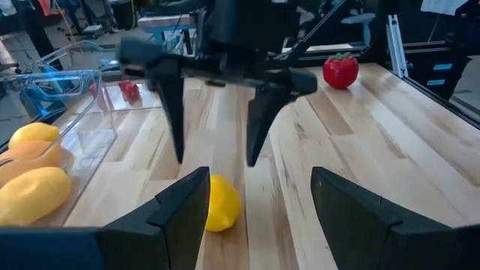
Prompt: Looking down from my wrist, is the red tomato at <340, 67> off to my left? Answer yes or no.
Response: no

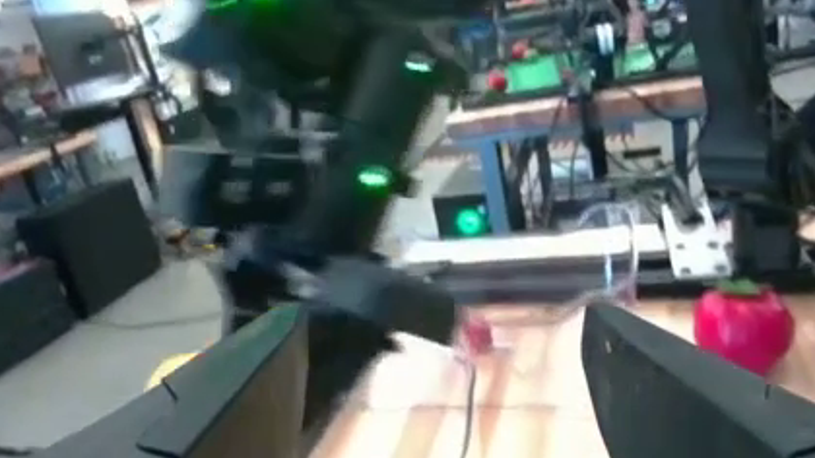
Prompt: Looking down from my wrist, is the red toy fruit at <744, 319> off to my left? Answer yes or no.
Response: no

